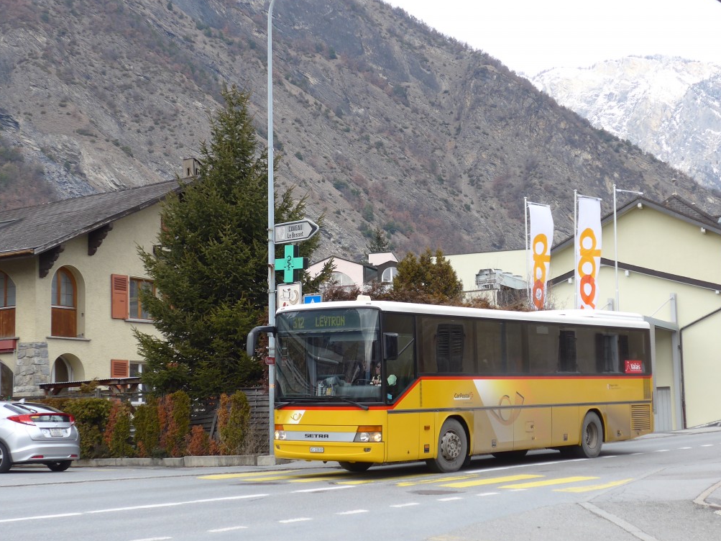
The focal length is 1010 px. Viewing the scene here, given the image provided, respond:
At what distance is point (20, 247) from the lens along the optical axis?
105ft

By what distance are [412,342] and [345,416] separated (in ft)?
5.60

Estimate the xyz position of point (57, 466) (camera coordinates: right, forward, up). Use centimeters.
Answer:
(-653, 2172, -423)

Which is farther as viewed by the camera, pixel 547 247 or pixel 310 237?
pixel 547 247

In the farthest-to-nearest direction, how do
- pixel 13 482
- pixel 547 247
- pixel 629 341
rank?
pixel 547 247, pixel 629 341, pixel 13 482

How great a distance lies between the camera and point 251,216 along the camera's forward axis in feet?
80.6

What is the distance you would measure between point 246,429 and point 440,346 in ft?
21.1

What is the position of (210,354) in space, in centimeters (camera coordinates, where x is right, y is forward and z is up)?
(-354, 2384, -198)

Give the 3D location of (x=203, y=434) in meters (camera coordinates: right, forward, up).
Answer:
(-3.52, 22.49, -3.67)

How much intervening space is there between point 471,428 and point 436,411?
1.16 metres

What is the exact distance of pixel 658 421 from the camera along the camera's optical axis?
4276cm

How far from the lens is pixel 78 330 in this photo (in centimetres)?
3421

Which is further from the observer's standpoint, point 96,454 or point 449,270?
point 449,270

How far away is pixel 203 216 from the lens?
80.4ft

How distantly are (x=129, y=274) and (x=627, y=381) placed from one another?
19.9 meters

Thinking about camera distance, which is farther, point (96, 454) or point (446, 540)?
point (96, 454)

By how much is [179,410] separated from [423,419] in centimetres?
788

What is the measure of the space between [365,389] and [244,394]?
6534 millimetres

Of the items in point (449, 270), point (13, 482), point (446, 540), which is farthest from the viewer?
point (449, 270)

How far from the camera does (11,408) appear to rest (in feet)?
68.3

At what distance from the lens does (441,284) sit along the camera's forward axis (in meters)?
44.1

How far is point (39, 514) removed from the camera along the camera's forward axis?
12352 millimetres

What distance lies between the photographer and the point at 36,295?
107 feet
